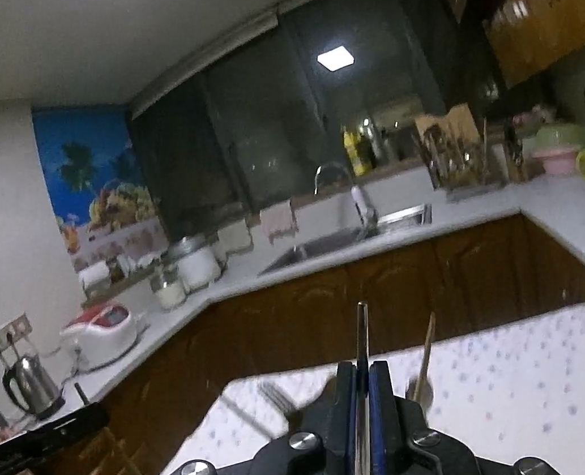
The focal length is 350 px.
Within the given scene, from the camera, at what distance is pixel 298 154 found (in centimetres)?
200.2

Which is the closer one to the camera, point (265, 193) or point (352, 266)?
point (352, 266)

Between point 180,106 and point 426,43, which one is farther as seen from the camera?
point 180,106

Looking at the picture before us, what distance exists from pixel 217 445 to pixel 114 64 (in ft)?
6.579

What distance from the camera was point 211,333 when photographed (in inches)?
59.57

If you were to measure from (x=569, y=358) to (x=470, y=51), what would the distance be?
69.82 inches

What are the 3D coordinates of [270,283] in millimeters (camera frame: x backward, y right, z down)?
(-1401, -88, 186)

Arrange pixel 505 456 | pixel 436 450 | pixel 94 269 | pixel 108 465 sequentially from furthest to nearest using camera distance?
pixel 94 269, pixel 108 465, pixel 505 456, pixel 436 450

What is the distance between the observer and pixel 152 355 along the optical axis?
118.5cm

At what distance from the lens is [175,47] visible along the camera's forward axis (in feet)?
5.942

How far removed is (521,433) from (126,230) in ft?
6.944

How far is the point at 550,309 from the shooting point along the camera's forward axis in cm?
85.8

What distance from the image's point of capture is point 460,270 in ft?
3.645

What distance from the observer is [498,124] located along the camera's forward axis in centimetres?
134.1

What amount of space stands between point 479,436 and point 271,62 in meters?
2.113

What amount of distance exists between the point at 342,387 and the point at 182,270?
1754 millimetres

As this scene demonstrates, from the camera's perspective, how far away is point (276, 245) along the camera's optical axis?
6.194ft

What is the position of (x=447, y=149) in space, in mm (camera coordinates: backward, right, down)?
(-1347, 642, -391)

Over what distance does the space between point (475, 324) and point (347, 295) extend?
1.640ft

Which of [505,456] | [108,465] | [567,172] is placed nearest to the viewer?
[505,456]

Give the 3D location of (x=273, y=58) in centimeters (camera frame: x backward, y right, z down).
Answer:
(-192.3, -15.5, -108.9)

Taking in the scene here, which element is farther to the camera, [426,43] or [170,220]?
[170,220]

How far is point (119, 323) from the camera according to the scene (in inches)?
45.75
